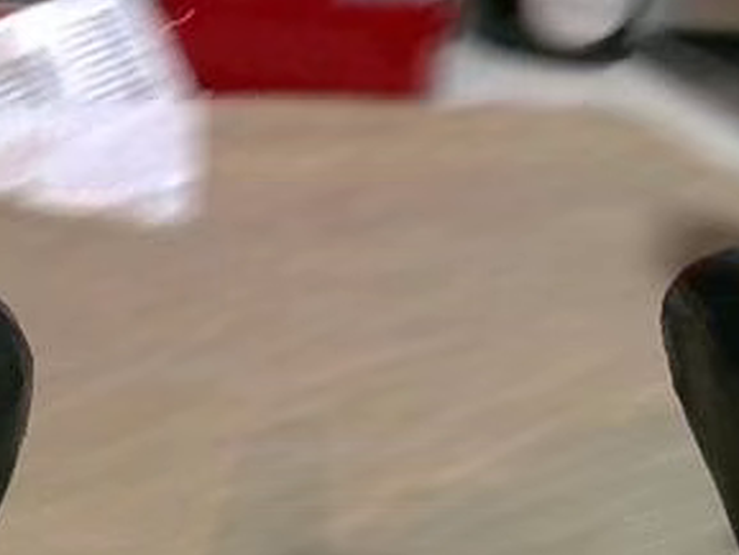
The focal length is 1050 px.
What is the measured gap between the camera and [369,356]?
24.1 centimetres

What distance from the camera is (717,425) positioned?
0.097 meters

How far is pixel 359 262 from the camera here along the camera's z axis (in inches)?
11.11

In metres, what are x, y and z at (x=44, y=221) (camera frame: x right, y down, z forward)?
(-0.086, -0.015, 0.268)

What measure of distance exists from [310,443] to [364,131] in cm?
17.3

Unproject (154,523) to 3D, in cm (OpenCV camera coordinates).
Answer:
(-3.7, 4.2, 17.8)

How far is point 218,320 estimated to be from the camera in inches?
9.55

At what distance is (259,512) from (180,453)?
2.1cm

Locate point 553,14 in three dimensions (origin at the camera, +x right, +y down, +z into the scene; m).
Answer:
(0.088, -0.127, 0.508)

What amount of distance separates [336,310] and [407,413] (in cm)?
4.2

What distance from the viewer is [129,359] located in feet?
0.726

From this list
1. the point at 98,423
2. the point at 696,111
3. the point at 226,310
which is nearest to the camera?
the point at 98,423

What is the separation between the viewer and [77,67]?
30.7cm

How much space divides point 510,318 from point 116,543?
0.425 feet

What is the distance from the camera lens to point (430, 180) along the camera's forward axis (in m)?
0.346

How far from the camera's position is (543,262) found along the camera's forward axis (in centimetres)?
30.5

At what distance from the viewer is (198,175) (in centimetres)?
31.1

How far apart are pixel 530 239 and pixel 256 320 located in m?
0.107

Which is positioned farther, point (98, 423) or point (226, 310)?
point (226, 310)

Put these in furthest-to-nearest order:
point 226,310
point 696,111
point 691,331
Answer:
point 696,111, point 226,310, point 691,331

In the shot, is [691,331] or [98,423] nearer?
[691,331]

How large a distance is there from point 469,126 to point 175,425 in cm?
21.0

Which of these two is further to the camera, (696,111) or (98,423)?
(696,111)
